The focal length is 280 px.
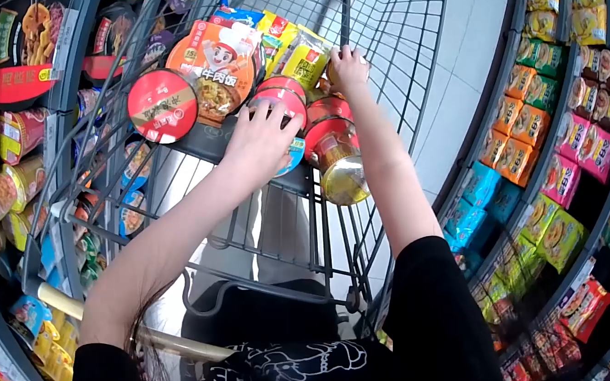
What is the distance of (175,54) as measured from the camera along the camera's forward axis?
40.2cm

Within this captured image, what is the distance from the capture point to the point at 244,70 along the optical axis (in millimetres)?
442

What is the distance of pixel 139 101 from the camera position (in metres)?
0.35

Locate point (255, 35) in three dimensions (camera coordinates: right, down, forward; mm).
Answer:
(-95, -307, 492)

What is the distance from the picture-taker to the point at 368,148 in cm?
36.3

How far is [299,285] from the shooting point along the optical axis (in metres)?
0.53

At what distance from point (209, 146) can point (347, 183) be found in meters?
0.24

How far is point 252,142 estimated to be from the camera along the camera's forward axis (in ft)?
1.02

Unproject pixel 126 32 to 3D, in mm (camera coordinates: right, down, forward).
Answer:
(-430, -384, 501)

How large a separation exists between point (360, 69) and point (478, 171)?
96.3cm

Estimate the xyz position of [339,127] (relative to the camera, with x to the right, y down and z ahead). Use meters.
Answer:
(0.063, -0.116, 0.506)

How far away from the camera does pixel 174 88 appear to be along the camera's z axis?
0.35 meters

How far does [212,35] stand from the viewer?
397 millimetres

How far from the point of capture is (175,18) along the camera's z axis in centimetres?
79.7

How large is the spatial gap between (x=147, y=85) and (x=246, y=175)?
214 millimetres
